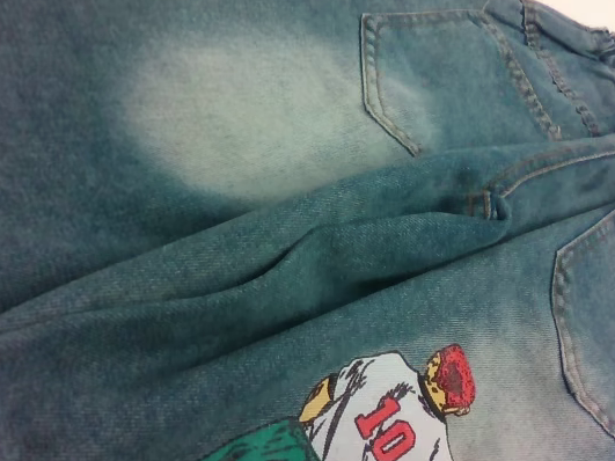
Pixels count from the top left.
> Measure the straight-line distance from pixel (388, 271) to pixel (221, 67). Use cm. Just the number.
11.2
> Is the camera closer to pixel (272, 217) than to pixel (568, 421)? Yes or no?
yes
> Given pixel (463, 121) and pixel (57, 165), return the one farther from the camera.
pixel (463, 121)
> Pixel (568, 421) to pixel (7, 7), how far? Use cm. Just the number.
27.2
